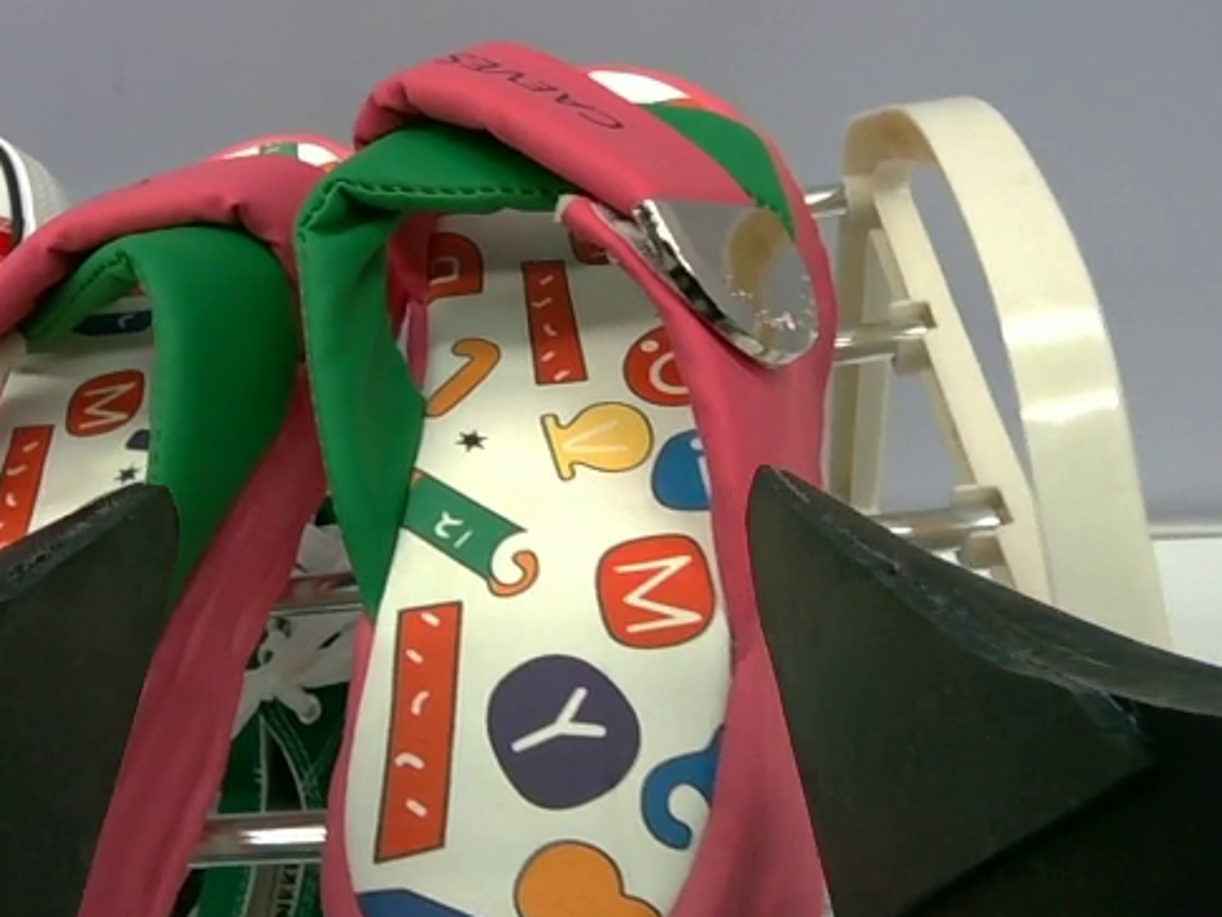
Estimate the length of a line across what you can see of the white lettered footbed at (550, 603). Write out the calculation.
Real size: about 6.1 cm
Endpoints: (389, 576), (725, 633)
Size in pixels = sqrt((725 - 389)^2 + (633 - 576)^2) = 341 px
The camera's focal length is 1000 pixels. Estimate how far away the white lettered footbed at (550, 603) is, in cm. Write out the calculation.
Distance = focal length * real size / size in pixels = 1000 * 6.1 / 341 = 17.9 cm
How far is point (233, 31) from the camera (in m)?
0.408
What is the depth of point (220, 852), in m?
0.198
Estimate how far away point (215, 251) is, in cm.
20.6
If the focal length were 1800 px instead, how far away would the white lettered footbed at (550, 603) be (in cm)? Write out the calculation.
Distance = focal length * real size / size in pixels = 1800 * 6.1 / 341 = 32.2 cm
